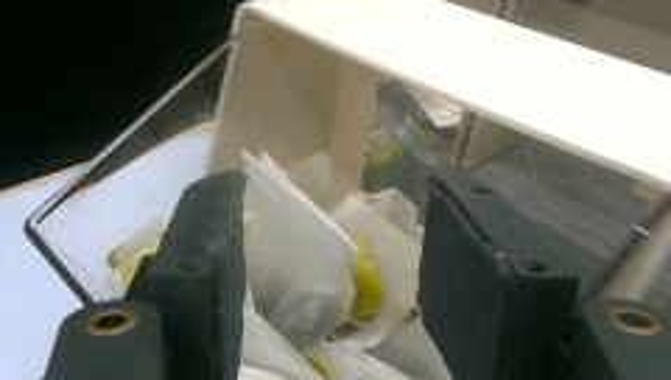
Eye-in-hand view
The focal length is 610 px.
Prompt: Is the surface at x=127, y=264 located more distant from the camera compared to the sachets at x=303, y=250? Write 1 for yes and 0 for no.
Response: 1

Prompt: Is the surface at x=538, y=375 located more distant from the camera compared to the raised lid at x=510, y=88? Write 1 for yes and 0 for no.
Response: 0

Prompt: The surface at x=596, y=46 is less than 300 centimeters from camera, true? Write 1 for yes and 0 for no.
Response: 1

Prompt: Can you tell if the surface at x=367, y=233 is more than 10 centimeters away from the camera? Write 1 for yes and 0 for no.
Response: 1

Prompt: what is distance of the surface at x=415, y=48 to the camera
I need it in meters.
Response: 0.171 meters

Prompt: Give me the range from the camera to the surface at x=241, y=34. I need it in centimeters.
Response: 19.3 centimeters

